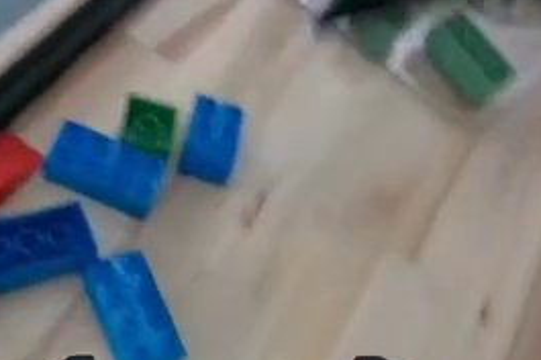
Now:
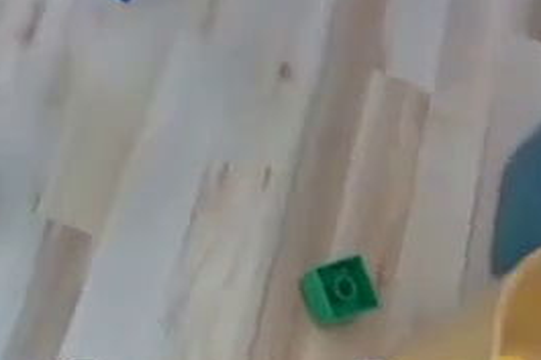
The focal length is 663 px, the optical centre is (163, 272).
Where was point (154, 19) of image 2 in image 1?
[365, 237]
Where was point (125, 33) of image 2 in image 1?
[338, 244]
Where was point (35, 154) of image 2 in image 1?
[232, 339]
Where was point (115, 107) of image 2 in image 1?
[316, 312]
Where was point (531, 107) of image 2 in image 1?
out of view
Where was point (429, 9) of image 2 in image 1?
out of view
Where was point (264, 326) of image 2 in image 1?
out of view
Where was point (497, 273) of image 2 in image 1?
out of view
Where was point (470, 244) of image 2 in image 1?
out of view
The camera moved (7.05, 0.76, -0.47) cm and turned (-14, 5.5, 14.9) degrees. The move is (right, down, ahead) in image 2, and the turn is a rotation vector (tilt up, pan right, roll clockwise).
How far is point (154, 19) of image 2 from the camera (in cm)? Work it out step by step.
In image 1: (365, 237)
Lens distortion: small
Without the rotation = (365, 237) rotated by (14, -5.5, -14.9) degrees = (269, 28)
Disparity in x = 269 - 154 = 115 px
Pixels from centre = 269 - 163 = 106 px
Depth = (focal length * move right - pixels from centre * move ahead) / disparity = (663 * 7.05 - 106 * (-0.47)) / 115 = (4674.15 - (-49.82)) / 115 = 4723.97 / 115 = 41.1 cm
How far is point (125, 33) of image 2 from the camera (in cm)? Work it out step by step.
In image 1: (338, 244)
Lens distortion: small
Without the rotation = (338, 244) rotated by (14, -5.5, -14.9) degrees = (244, 43)
Disparity in x = 244 - 125 = 119 px
Pixels from centre = 244 - 163 = 81 px
Depth = (focal length * move right - pixels from centre * move ahead) / disparity = (663 * 7.05 - 81 * (-0.47)) / 119 = (4674.15 - (-38.07)) / 119 = 4712.22 / 119 = 39.6 cm
